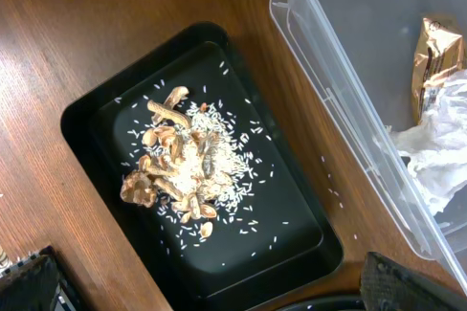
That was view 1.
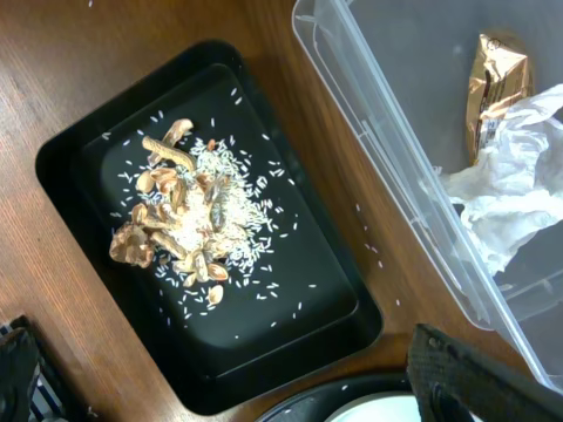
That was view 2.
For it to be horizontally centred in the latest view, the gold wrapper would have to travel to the left.
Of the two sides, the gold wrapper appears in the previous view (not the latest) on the right.
